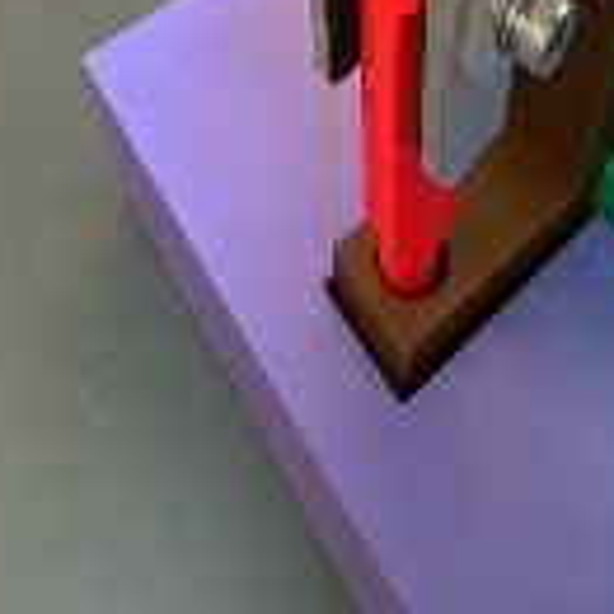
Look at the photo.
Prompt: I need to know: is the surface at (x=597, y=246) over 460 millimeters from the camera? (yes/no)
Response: No

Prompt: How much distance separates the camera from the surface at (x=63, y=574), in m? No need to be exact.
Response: 0.23

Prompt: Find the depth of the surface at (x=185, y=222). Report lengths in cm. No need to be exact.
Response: 21

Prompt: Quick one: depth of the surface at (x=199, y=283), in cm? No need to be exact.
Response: 22

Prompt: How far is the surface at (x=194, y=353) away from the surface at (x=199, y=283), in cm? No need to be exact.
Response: 4

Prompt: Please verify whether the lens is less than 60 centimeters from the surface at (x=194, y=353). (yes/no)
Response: Yes

